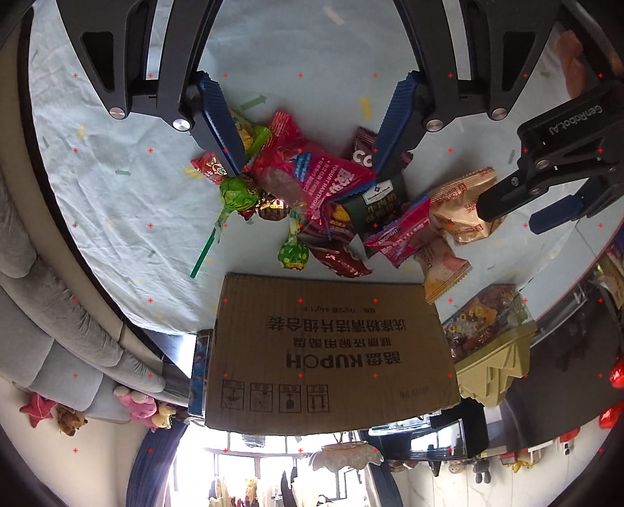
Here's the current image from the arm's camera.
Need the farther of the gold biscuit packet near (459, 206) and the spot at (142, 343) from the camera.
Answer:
spot at (142, 343)
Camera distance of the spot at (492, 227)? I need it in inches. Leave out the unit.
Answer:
5.9
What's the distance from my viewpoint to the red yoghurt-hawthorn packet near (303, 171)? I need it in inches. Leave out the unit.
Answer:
4.8
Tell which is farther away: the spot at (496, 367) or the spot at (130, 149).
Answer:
spot at (496, 367)
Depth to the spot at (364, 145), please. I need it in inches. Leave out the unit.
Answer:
5.4
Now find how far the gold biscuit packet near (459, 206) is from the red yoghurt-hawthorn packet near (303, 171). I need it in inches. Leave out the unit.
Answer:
4.5
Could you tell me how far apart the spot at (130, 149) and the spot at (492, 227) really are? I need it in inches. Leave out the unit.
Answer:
11.0
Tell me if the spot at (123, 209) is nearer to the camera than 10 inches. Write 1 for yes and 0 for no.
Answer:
1
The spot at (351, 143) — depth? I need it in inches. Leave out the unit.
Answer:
5.6
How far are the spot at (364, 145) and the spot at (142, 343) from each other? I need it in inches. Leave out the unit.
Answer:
62.9
